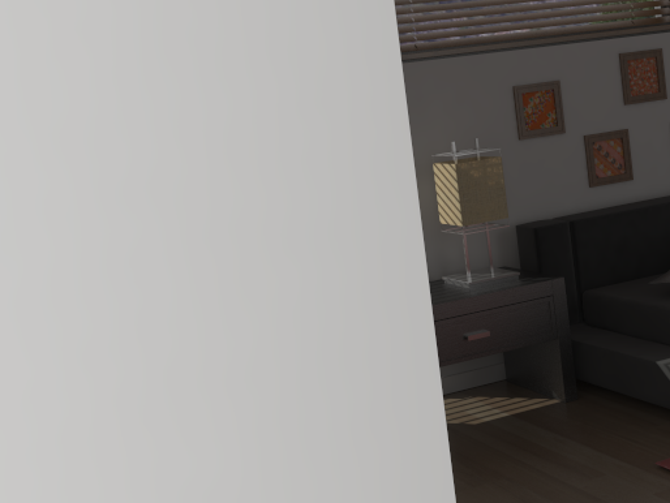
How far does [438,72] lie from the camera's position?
161 inches

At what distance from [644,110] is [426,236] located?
1.05 meters

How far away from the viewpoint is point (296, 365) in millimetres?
453

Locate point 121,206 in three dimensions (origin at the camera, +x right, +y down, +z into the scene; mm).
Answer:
(-77, -16, 423)

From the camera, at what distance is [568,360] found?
12.7 ft

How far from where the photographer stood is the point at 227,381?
0.44 m

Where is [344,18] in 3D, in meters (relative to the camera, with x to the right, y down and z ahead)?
(0.00, -0.09, 0.45)

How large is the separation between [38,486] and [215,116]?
15cm

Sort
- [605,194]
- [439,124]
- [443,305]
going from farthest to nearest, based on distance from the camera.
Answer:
1. [605,194]
2. [439,124]
3. [443,305]

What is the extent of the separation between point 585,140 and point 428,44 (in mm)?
703

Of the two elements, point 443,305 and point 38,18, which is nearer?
point 38,18

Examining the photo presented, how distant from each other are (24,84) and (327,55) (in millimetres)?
114

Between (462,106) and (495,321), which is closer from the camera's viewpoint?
(495,321)

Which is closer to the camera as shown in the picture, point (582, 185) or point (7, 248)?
point (7, 248)

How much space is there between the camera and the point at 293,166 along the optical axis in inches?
17.5

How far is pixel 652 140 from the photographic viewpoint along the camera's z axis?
175 inches

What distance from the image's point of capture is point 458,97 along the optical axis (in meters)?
4.13

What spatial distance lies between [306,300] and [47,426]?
105mm

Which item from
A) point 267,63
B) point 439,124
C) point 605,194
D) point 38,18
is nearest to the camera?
point 38,18

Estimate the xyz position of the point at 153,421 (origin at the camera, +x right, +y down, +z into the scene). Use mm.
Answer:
(-67, 62, 434)

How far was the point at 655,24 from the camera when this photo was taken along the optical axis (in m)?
4.79

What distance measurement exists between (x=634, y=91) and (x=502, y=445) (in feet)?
5.32

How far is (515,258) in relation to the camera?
427 centimetres
